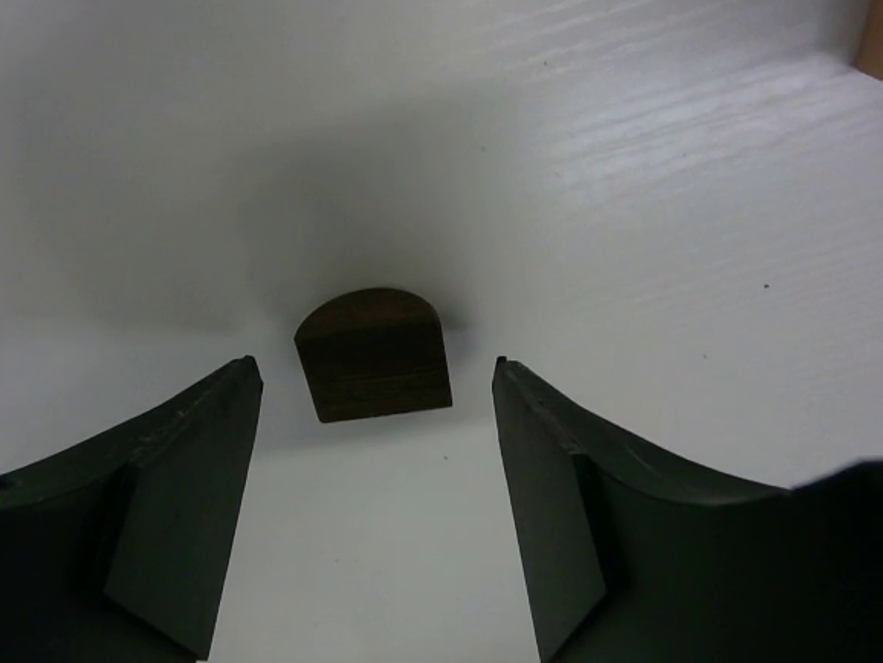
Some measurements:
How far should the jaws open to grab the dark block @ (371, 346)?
Around 3.5cm.
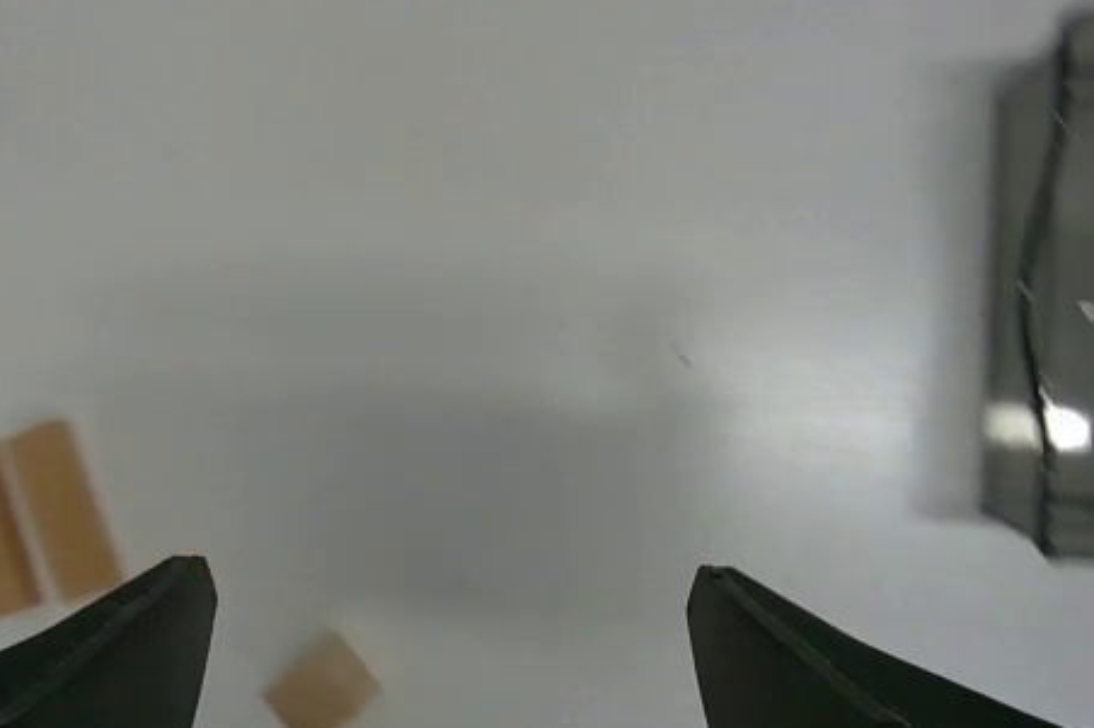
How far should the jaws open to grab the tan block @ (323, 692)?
Around 3.9cm.
